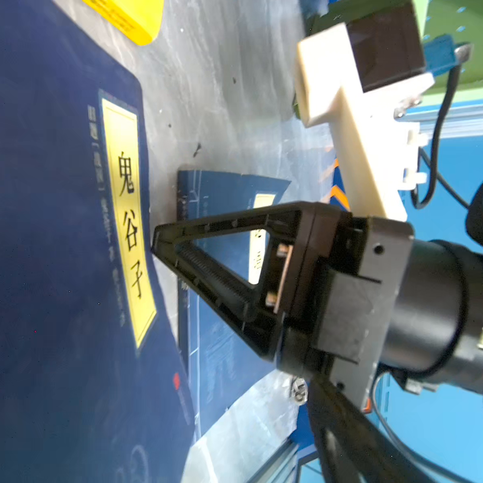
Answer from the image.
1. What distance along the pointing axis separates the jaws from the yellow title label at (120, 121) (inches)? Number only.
3.2
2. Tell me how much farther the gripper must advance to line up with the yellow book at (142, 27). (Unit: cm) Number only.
8.7
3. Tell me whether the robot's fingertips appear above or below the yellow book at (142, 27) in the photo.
below
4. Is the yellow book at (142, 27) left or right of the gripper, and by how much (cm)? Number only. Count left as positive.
+2.4
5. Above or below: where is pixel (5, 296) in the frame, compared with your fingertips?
above
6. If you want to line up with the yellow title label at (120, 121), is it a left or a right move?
left
